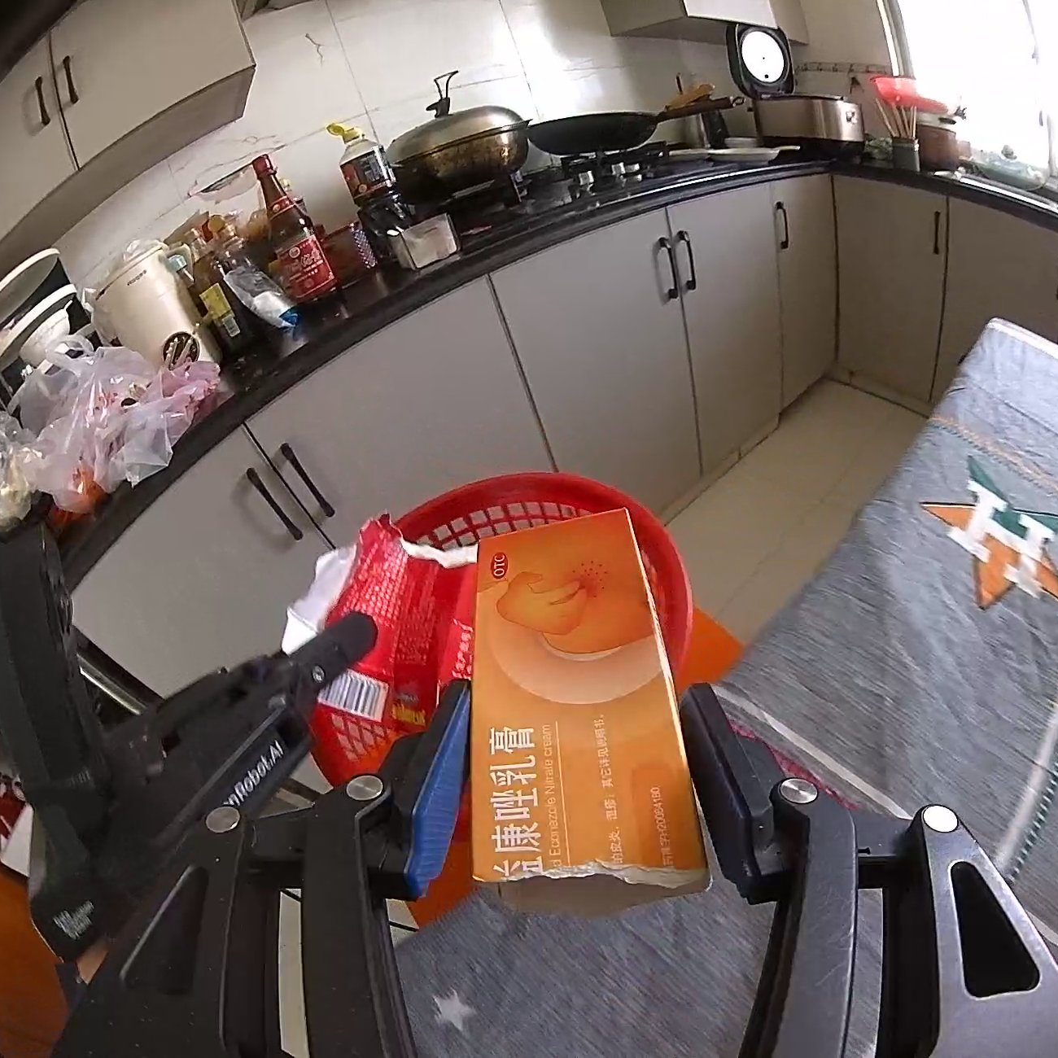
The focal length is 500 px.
Q: Range to the orange cream box in inches? Leave out the unit.
A: 3.6
Q: will need to grip the orange cream box, how wide is it
I need it in inches. Leave out the unit.
A: 1.8
